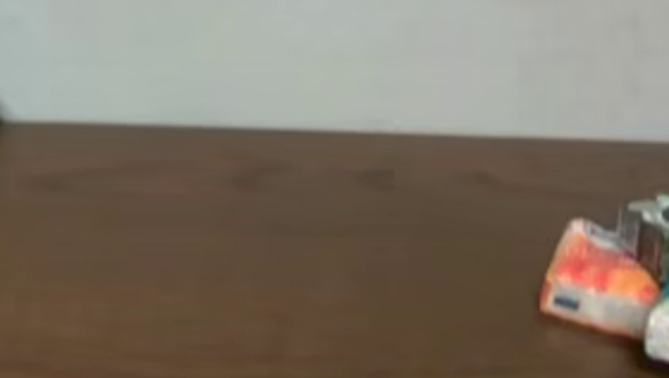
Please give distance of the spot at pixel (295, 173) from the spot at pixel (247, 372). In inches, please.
8.8 inches

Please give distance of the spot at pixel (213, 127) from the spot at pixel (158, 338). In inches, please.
10.8 inches

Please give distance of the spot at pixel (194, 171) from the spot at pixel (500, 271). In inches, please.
8.7 inches

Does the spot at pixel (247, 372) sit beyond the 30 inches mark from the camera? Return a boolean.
False

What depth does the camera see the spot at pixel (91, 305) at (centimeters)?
39.9 centimeters

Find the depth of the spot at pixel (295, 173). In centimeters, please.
56.7 centimeters

